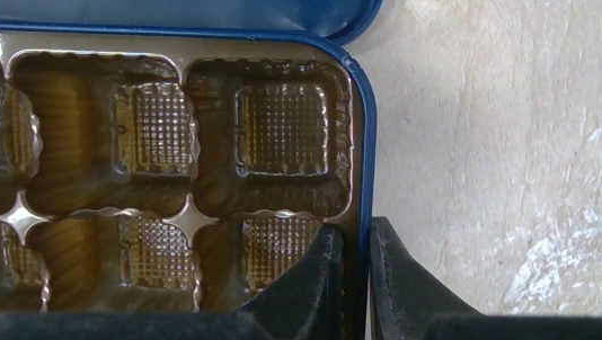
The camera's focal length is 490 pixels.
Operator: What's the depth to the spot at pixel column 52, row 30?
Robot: 14.9 centimetres
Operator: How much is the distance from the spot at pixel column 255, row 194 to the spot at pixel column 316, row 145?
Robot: 2.7 centimetres
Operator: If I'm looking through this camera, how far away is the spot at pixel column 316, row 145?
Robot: 17.3 centimetres
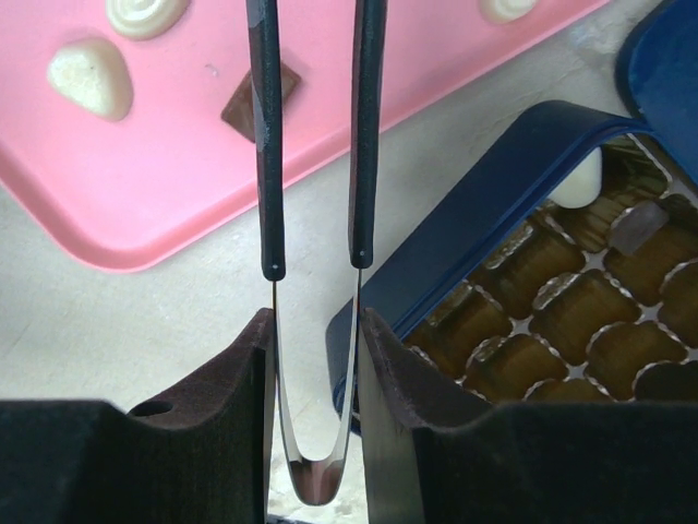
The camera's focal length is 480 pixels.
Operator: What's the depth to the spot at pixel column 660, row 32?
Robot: 21.7 centimetres
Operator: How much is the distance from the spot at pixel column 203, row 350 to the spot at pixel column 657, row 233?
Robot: 24.8 centimetres
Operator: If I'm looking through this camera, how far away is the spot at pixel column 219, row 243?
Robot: 24.4 centimetres
